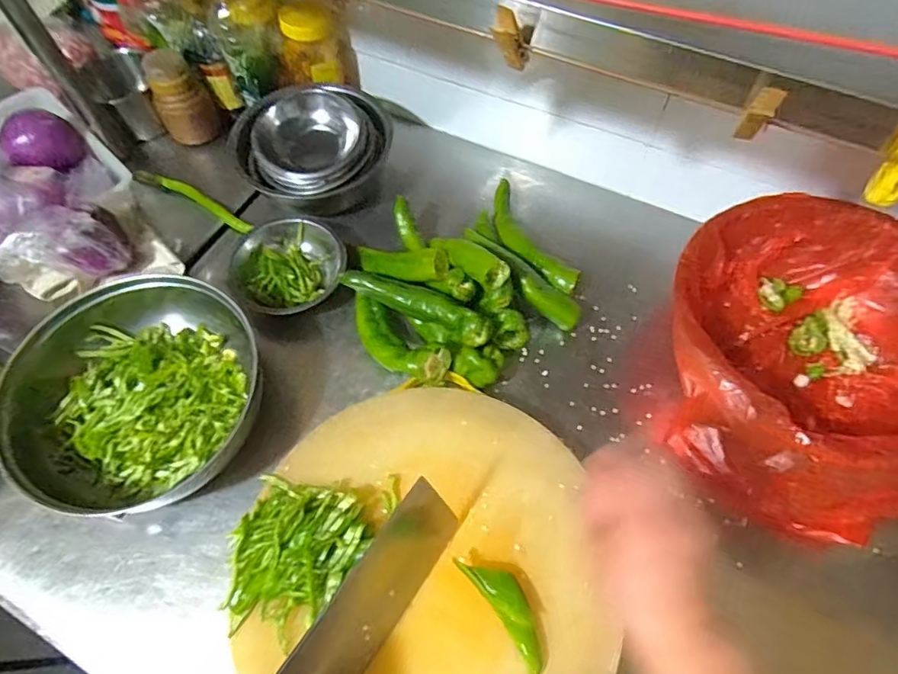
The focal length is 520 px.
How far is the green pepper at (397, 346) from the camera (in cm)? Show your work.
Edges: (354, 300), (450, 366)
Physical size ≈ 13.6 cm
Size in the image = √((450 − 354)² + (366 − 300)²) = 116 px
Distance from the camera = focal length × physical size ÷ size in the image = 520 × 13.6 ÷ 116 = 61.0 cm
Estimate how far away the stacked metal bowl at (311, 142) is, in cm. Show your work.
Edges: (228, 142), (392, 142)
Physical size ≈ 23.4 cm
Size in the image = 392 − 228 = 164 px
Distance from the camera = focal length × physical size ÷ size in the image = 520 × 23.4 ÷ 164 = 74.2 cm
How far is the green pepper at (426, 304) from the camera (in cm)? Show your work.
Edges: (348, 271), (489, 340)
Physical size ≈ 18.7 cm
Size in the image = √((489 − 348)² + (340 − 271)²) = 157 px
Distance from the camera = focal length × physical size ÷ size in the image = 520 × 18.7 ÷ 157 = 61.9 cm
